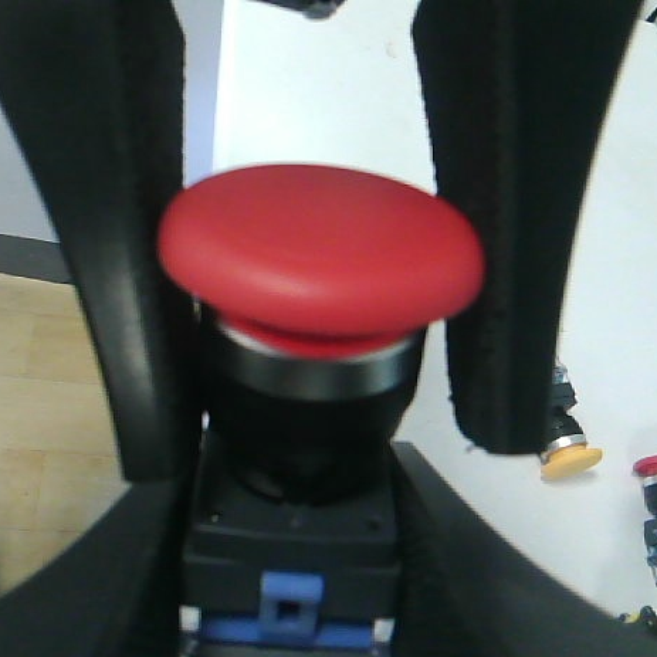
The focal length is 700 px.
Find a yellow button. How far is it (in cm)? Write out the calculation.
Pixel: (566, 461)
Endpoints: (541, 469), (602, 451)
Apparent size = √((602 − 541)² + (469 − 451)²) = 64 px
Real size ≈ 3.7 cm
Depth = focal length × real size ÷ apparent size = 700 × 3.7 ÷ 64 = 40.5 cm
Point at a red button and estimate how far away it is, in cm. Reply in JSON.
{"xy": [327, 261], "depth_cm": 7.8}
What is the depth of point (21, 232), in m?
1.077
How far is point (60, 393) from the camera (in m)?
1.103
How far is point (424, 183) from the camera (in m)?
0.521
